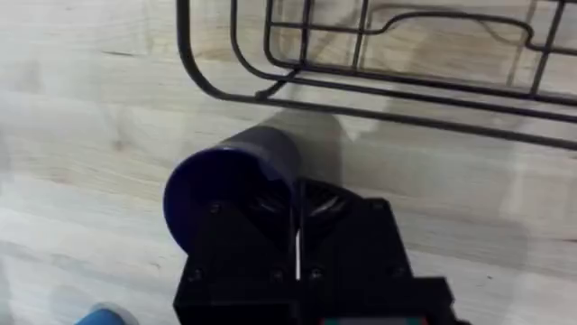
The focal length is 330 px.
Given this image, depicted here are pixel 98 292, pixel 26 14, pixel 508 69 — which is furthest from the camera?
pixel 98 292

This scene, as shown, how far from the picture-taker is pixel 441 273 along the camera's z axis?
0.877 ft

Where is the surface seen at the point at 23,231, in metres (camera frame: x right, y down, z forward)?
(-0.313, 0.086, 0.383)

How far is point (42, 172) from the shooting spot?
1.145ft

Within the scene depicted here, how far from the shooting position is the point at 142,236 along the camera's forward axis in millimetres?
339

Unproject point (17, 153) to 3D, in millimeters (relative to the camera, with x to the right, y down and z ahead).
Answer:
(-292, -5, 350)

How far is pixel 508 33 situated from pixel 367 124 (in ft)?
0.34

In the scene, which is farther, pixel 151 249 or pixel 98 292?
pixel 98 292

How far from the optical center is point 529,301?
255 mm

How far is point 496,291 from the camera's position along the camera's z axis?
0.26 m

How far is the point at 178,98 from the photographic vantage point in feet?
0.93

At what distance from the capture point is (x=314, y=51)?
0.797 ft

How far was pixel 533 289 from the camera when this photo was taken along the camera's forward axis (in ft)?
0.83

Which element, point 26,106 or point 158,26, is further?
point 26,106

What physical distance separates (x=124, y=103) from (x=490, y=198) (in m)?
0.31

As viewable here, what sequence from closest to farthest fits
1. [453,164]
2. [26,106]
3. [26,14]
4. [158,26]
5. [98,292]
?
1. [453,164]
2. [158,26]
3. [26,14]
4. [26,106]
5. [98,292]

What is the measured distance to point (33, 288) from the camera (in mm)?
410

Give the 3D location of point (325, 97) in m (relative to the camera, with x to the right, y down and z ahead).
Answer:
(0.025, -0.046, 0.251)

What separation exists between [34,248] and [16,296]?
95mm

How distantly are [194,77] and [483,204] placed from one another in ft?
0.72

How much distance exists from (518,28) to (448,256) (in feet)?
0.56

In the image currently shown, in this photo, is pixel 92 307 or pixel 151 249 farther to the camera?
pixel 92 307

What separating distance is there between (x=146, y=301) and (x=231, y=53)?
28.6 cm
